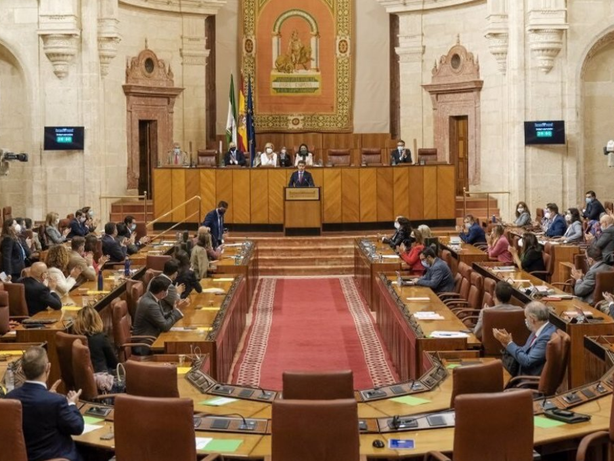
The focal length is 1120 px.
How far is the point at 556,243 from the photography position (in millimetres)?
17635

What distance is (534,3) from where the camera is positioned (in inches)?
889

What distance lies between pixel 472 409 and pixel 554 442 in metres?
0.80

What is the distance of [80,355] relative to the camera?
320 inches

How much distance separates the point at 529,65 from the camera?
23.0 m

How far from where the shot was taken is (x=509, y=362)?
9214 mm

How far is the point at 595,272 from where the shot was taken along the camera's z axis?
12607 mm

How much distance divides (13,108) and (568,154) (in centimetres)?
1145

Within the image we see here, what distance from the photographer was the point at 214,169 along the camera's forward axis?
75.0 ft

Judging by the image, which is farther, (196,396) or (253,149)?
(253,149)

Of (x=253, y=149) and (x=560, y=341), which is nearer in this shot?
(x=560, y=341)

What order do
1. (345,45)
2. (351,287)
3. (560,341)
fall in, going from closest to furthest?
(560,341) → (351,287) → (345,45)

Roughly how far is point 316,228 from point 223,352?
38.0ft

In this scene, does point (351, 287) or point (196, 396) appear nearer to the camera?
point (196, 396)

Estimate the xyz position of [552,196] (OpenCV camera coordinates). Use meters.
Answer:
(5.05, -0.71, 23.14)

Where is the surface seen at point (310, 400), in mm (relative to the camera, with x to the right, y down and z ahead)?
(19, 976, 6446)

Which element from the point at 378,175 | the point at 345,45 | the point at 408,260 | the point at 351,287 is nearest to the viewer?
the point at 408,260

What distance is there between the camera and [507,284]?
10450 millimetres

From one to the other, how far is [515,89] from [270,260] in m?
6.40

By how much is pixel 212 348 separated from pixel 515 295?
164 inches

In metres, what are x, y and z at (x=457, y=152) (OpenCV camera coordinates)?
(3.56, -1.85, 26.55)

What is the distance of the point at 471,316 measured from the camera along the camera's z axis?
39.4 ft

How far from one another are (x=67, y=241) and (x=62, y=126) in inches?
167
